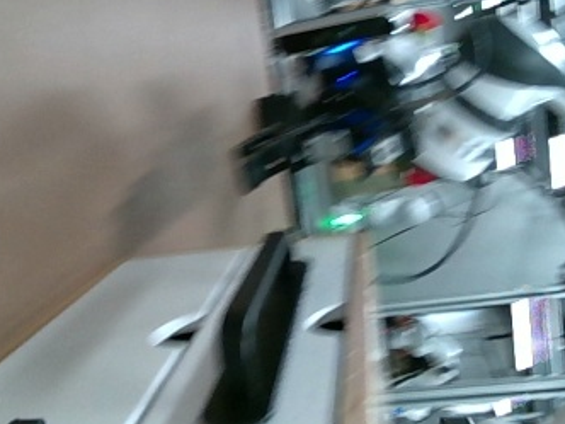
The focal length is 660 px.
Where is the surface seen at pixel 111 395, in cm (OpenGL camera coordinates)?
(-7.6, -8.2, -29.7)

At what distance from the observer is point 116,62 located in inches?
23.09

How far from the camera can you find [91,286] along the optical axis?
0.493 meters

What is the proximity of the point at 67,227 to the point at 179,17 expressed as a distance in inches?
16.33

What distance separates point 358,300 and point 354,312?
0.056 ft

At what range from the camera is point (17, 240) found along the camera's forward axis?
399 mm

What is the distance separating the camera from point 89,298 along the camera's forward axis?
460 mm

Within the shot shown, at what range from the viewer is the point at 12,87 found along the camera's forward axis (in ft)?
1.345

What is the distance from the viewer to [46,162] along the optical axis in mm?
444

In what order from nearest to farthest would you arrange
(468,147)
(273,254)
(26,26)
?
(273,254) < (26,26) < (468,147)

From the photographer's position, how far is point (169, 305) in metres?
0.410

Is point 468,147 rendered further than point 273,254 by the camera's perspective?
Yes

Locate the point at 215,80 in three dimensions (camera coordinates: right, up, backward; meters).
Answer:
(-0.098, 0.192, -0.958)

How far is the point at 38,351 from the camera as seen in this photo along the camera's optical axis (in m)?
0.371

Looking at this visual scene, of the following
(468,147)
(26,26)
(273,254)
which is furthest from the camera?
(468,147)

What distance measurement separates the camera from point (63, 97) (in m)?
0.478

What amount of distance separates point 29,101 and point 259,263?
0.206 m

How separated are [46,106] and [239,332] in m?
0.265

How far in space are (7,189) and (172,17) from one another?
1.428 ft

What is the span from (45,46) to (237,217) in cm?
57.1

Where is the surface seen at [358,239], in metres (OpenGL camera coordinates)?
(0.053, -0.019, -0.463)
